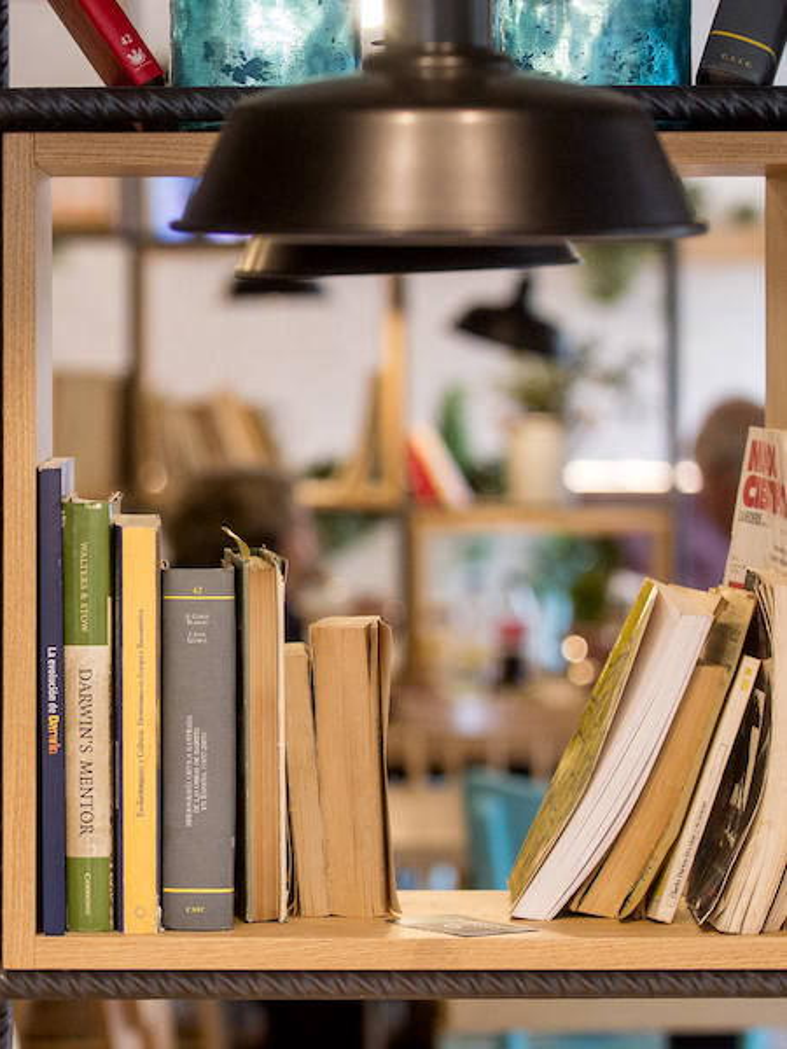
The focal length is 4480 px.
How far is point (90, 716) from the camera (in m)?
2.573
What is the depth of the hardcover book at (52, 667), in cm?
257.1
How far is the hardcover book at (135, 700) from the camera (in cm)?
257.1
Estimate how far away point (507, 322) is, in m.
6.468
